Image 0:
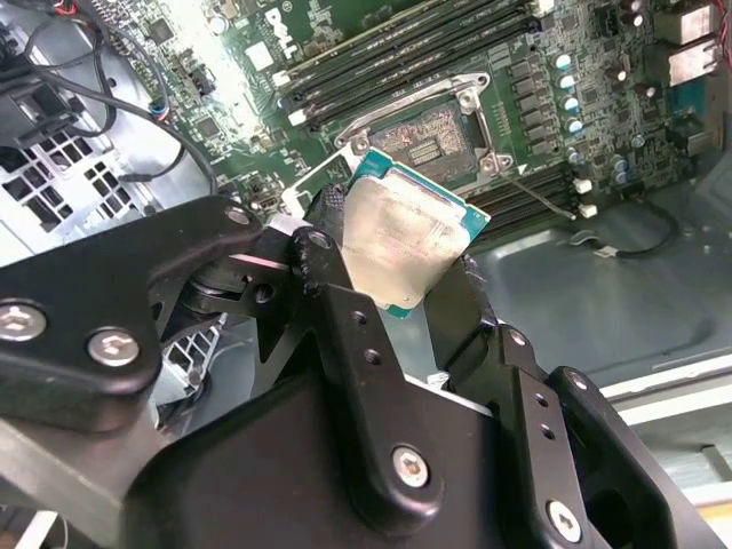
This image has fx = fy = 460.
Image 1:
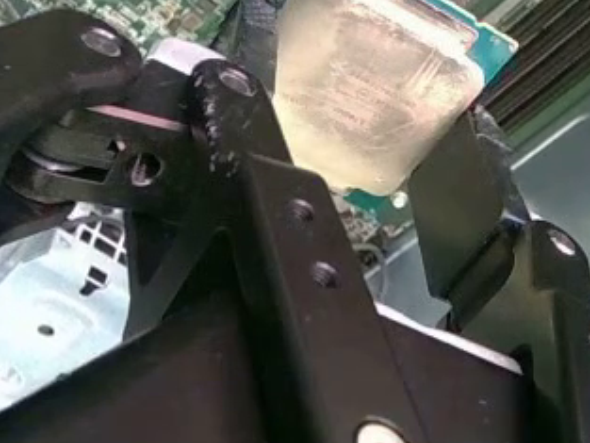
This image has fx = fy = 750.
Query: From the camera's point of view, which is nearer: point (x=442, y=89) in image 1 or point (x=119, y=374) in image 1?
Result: point (x=119, y=374) in image 1
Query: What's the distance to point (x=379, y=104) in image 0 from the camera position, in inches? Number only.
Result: 11.0
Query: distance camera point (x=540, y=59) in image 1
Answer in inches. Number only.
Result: 11.4
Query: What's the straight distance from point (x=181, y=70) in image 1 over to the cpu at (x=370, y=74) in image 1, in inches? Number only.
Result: 1.6
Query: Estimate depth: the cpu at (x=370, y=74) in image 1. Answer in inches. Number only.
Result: 5.6
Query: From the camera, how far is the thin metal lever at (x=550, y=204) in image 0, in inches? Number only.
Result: 12.4
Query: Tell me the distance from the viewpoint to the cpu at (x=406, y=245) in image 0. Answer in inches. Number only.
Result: 5.8
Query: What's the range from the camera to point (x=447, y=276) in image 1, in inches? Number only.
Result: 5.3
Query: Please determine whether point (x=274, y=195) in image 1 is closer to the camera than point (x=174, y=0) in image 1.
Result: yep
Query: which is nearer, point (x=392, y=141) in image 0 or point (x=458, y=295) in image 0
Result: point (x=458, y=295) in image 0
